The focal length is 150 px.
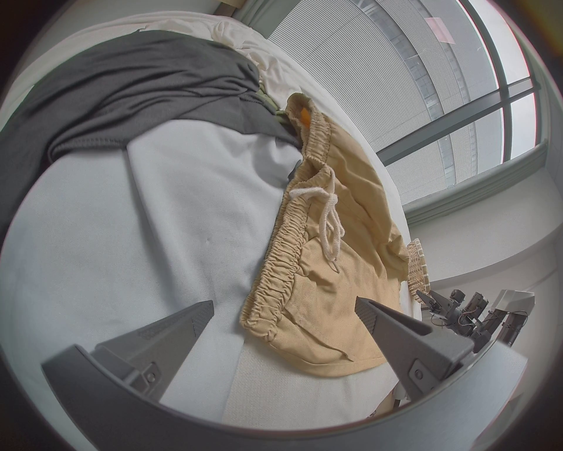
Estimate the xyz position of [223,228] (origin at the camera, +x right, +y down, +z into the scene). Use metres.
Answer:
(-0.038, 0.002, 0.096)

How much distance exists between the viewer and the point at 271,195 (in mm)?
141

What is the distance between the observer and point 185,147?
7.9 cm

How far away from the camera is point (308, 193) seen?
0.148m

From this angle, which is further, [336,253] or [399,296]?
[399,296]

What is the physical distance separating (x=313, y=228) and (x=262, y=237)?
0.208 feet

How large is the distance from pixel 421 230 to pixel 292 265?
7.462ft

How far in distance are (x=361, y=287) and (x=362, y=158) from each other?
0.196 meters

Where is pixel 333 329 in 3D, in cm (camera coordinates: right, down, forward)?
(5.7, 11.4, 14.2)

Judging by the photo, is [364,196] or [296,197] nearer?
[296,197]

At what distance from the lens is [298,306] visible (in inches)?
4.63

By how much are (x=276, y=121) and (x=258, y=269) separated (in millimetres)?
160

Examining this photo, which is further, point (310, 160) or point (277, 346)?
point (310, 160)

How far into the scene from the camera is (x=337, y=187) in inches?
6.84

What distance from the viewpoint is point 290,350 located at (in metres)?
0.098

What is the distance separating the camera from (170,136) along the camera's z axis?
72 mm

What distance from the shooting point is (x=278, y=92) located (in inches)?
8.32

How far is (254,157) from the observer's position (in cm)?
13.0

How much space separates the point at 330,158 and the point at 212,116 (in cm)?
13.6

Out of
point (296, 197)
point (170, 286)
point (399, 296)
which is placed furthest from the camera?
point (399, 296)

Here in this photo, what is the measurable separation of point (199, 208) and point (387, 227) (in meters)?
0.264

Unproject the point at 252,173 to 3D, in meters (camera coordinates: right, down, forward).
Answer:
(-0.025, -0.044, 0.123)

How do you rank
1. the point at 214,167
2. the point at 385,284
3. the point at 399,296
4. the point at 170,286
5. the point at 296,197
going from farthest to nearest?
the point at 399,296 > the point at 385,284 > the point at 296,197 > the point at 214,167 > the point at 170,286
